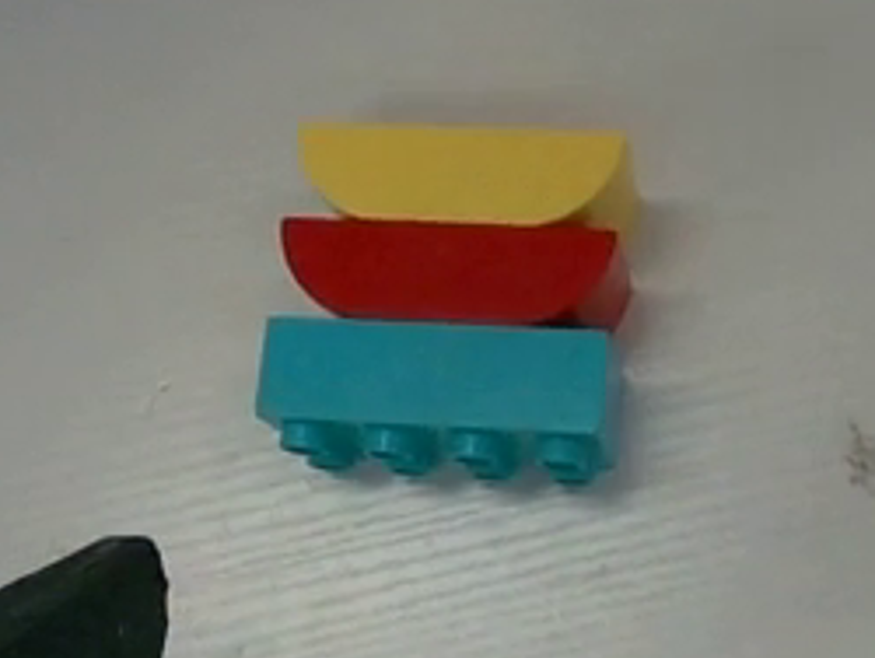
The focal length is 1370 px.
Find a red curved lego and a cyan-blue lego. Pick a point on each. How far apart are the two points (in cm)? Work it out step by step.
Red curved lego: at (369, 271), depth ≈ 25.1 cm
Cyan-blue lego: at (491, 397), depth ≈ 24.3 cm
Gap across the image ≈ 3.3 cm
Depth gap = 25.1 - 24.3 = 0.8 cm
Total distance = √(gap across the image² + depth gap²) = √(3.3² + 0.8²) = 3.4 cm
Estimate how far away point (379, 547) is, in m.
0.270
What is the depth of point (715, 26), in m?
0.288
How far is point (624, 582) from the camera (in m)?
0.263
